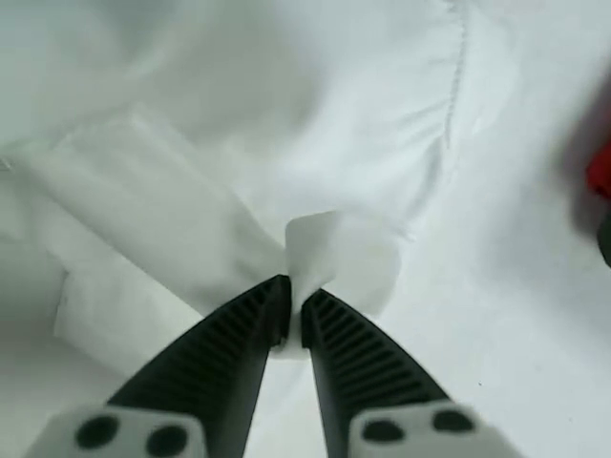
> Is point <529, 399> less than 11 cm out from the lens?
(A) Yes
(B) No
(B) No
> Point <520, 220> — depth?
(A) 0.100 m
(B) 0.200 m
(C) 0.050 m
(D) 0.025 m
(B) 0.200 m
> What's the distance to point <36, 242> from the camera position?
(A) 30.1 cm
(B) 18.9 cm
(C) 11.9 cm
(B) 18.9 cm
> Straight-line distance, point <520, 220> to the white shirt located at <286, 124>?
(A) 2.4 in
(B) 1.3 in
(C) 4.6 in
(C) 4.6 in
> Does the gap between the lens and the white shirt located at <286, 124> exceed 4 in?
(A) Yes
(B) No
(A) Yes
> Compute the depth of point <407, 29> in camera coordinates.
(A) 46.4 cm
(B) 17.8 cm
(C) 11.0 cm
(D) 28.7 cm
(B) 17.8 cm
